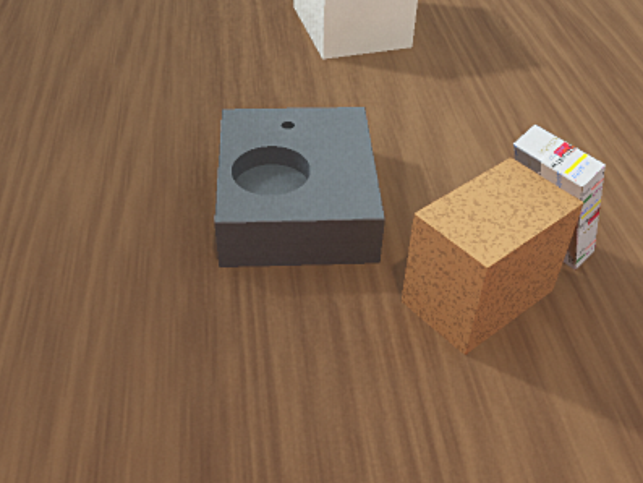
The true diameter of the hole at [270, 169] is 4 centimetres.
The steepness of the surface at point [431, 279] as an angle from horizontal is 90 deg.
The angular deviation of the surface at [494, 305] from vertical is 0 deg.
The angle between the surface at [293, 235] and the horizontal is 90 deg.
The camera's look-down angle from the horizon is 44 deg.
